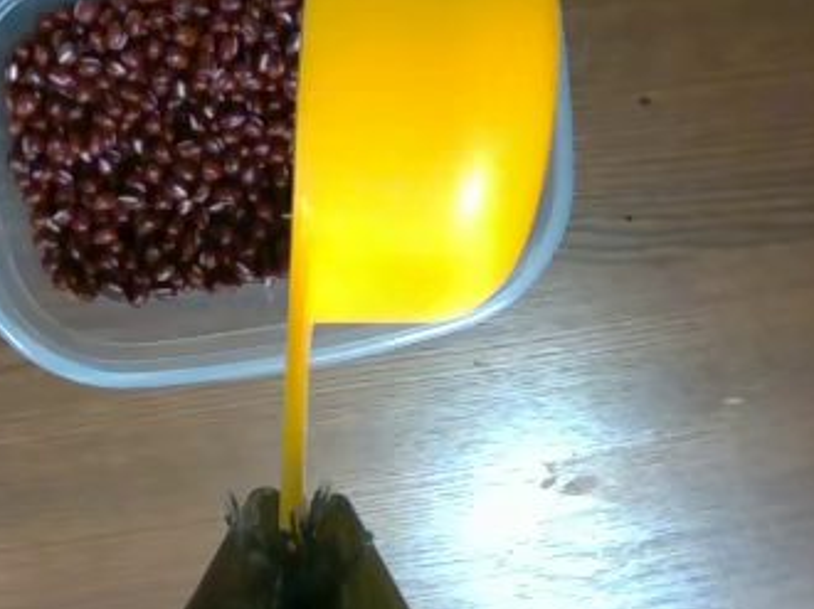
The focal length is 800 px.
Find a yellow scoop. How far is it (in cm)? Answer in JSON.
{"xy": [432, 20], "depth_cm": 8.9}
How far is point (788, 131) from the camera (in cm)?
29.9
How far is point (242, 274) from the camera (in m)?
0.248
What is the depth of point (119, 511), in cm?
30.2
